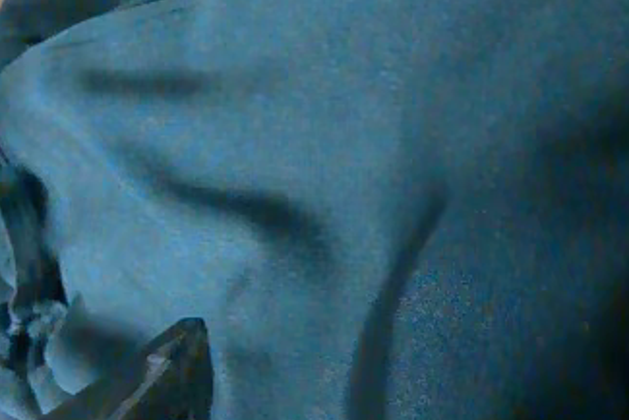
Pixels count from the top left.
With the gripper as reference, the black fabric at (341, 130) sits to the left.
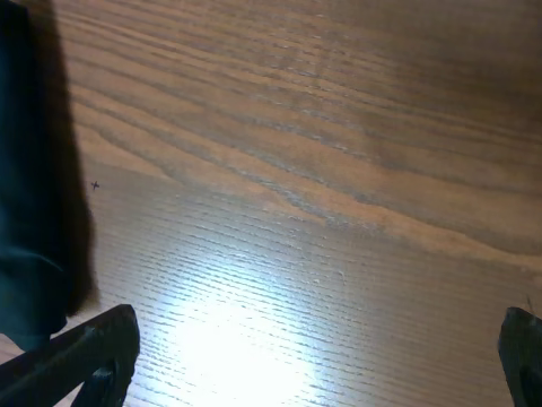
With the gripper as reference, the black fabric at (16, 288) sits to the left.
